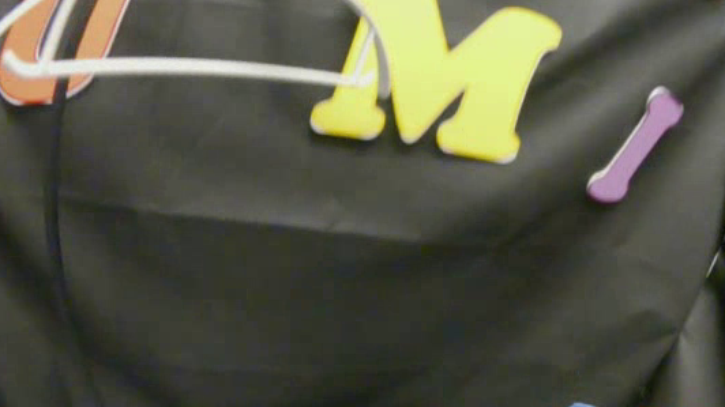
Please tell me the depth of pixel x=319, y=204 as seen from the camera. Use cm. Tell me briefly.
Pixel x=319, y=204 has a depth from the camera of 64.1 centimetres.
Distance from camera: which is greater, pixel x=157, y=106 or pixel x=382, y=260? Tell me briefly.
In this photo, of pixel x=157, y=106 and pixel x=382, y=260, the more distant one is pixel x=382, y=260.
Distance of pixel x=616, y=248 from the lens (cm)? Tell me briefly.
The distance from the camera to pixel x=616, y=248 is 76.1 centimetres.
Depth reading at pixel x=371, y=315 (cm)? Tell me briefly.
Pixel x=371, y=315 lies at roughly 73.9 centimetres from the camera.
